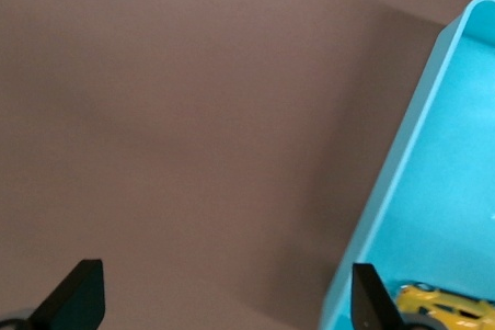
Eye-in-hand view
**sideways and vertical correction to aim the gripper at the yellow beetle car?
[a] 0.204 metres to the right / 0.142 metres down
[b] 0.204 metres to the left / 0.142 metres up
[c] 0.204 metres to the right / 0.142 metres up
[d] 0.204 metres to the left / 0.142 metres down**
a

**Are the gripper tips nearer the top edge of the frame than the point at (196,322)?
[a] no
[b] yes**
b

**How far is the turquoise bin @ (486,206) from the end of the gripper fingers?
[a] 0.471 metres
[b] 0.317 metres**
b

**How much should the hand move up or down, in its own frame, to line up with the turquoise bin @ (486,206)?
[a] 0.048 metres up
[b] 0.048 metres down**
b

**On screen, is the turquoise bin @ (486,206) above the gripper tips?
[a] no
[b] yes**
b

